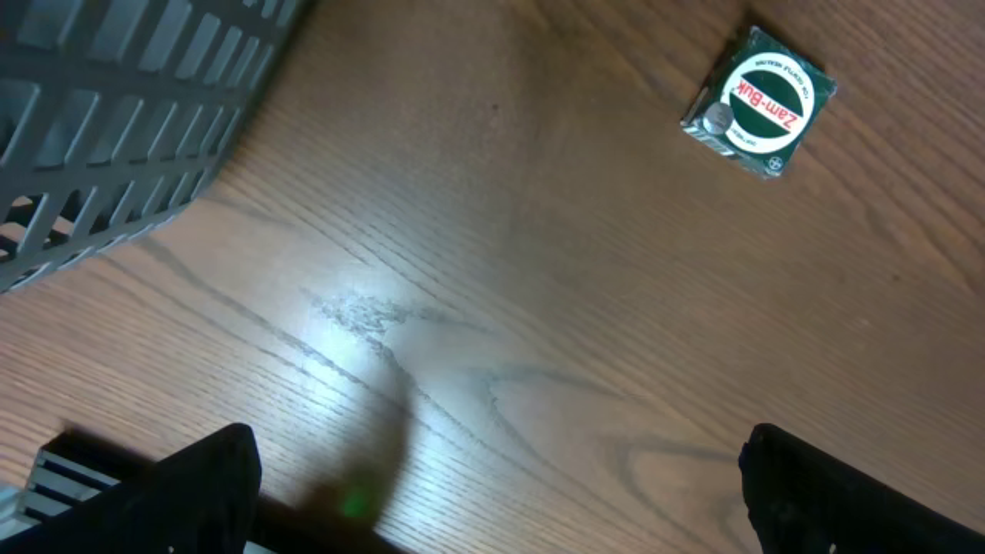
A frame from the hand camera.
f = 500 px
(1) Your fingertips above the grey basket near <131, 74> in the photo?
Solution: no
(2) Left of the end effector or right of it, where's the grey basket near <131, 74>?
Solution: left
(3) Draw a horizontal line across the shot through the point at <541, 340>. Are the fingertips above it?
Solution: no
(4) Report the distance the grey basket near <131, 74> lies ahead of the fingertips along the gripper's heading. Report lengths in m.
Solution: 0.104
